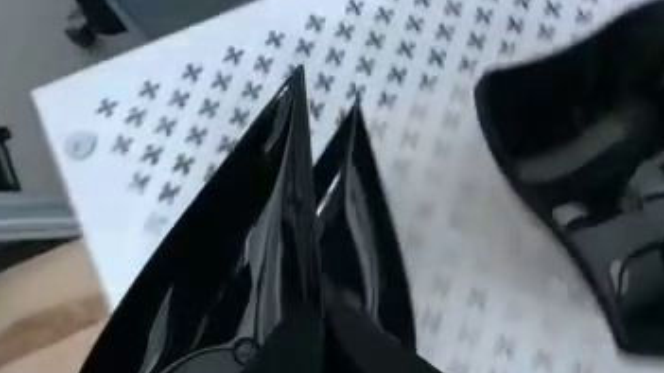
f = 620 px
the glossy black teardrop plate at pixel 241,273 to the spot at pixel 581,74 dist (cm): 12.5
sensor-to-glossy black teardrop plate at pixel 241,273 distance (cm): 12.7
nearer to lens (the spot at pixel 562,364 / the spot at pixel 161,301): spot at pixel 161,301
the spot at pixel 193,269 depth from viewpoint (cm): 12.8
